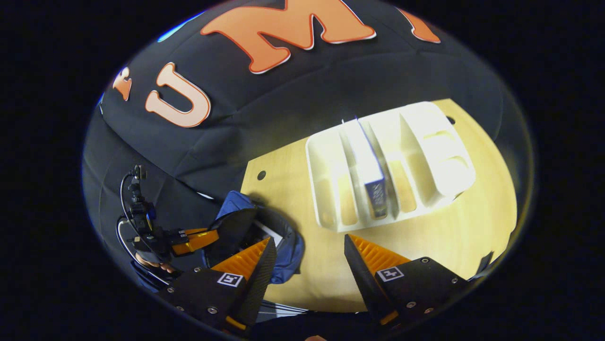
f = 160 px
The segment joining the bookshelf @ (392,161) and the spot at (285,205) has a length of 15.6in.
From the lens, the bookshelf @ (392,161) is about 15.7in away.
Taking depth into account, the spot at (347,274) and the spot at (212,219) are 34.4in apart.
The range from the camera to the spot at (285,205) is 21.1in.
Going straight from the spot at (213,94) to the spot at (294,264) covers 24.7in.
